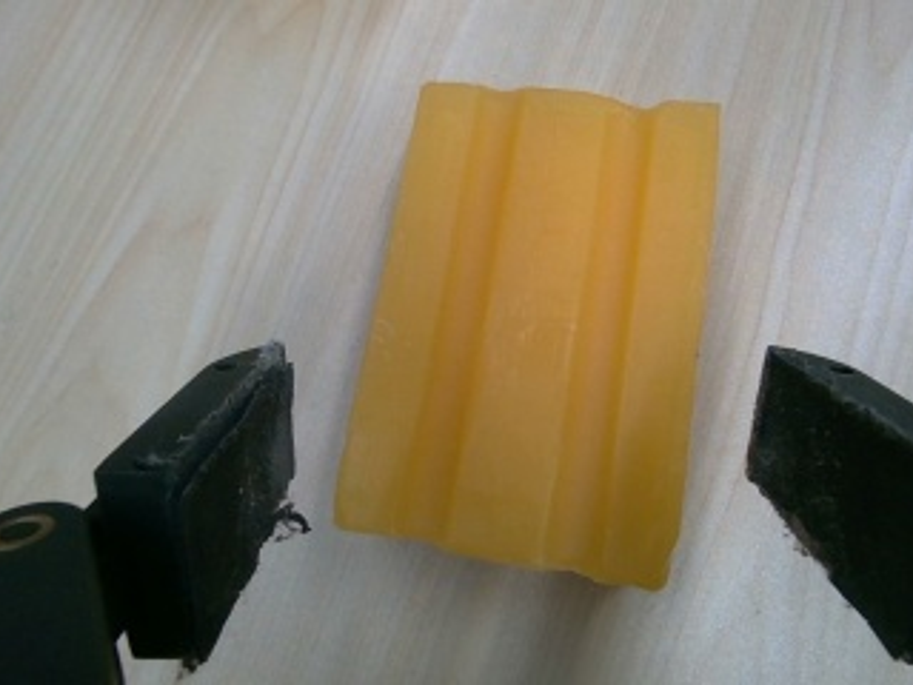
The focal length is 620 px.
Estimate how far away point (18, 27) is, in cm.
20.9
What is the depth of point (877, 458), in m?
0.072
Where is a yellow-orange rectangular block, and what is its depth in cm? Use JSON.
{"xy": [534, 329], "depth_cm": 13.2}
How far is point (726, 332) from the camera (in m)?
0.156
